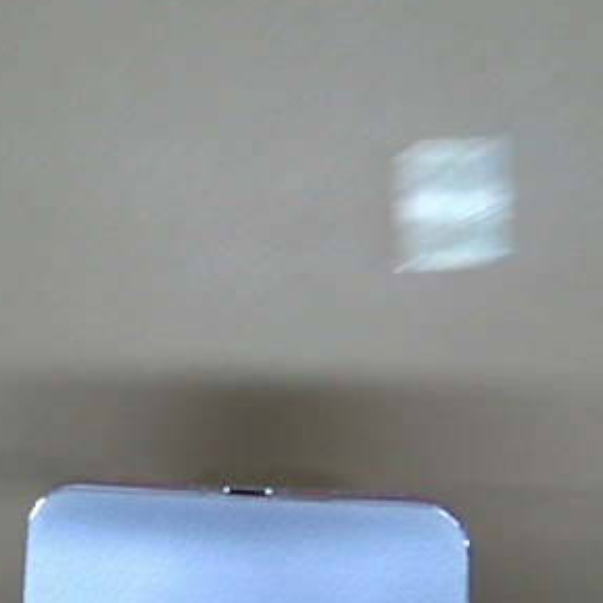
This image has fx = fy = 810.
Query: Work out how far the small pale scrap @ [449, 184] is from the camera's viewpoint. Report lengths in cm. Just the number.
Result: 20.4
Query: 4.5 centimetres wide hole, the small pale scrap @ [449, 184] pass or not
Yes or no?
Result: yes
